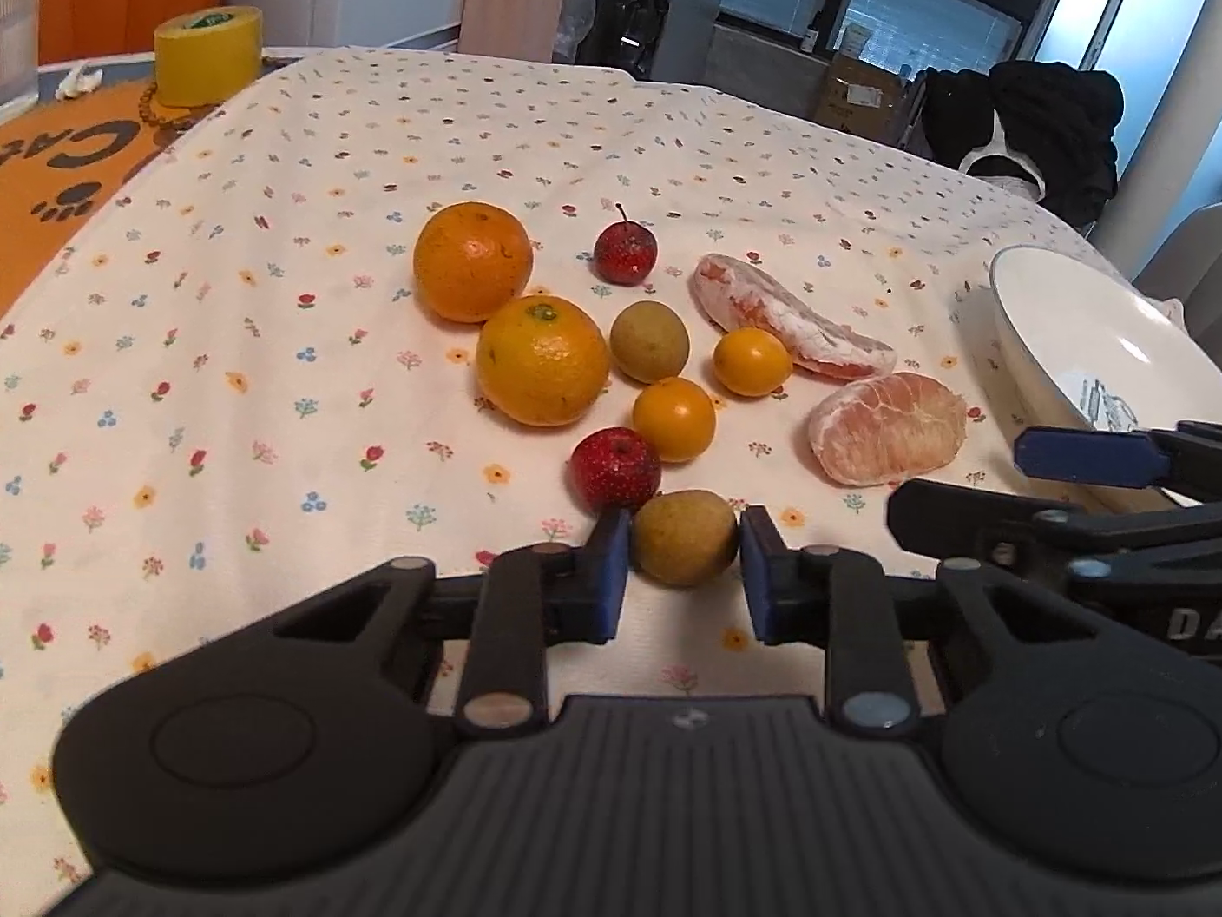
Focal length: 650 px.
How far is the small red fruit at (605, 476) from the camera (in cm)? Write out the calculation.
True size ≈ 2.4 cm
Endpoints: (575, 494), (653, 449)
Size in pixels = √((653 − 575)² + (494 − 449)²) = 90 px
Distance from the camera = focal length × true size / size in pixels = 650 × 2.4 / 90 = 17.3 cm
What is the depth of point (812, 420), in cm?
20.8
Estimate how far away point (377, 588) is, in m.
0.09
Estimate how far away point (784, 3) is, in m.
2.46
